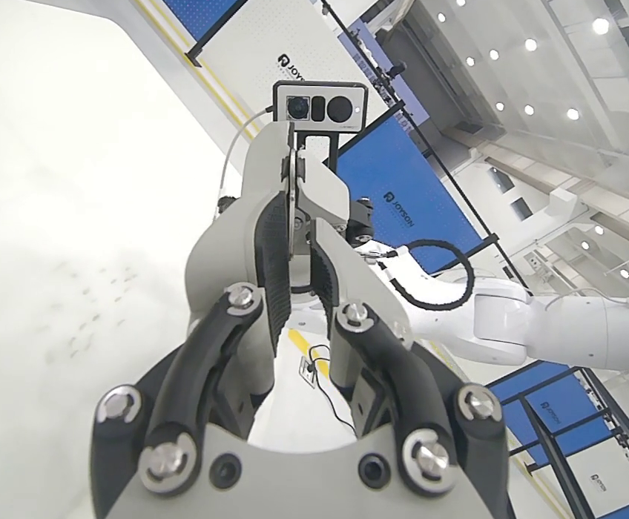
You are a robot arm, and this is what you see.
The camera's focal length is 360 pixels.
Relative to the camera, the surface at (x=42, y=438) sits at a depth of 22.8 centimetres.
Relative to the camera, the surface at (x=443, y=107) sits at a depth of 747.7 centimetres.
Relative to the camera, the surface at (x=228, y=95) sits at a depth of 296.6 centimetres.
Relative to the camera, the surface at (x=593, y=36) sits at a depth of 464.2 centimetres.
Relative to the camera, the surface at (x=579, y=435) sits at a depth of 393.9 centimetres.
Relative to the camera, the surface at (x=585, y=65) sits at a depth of 511.6 centimetres.
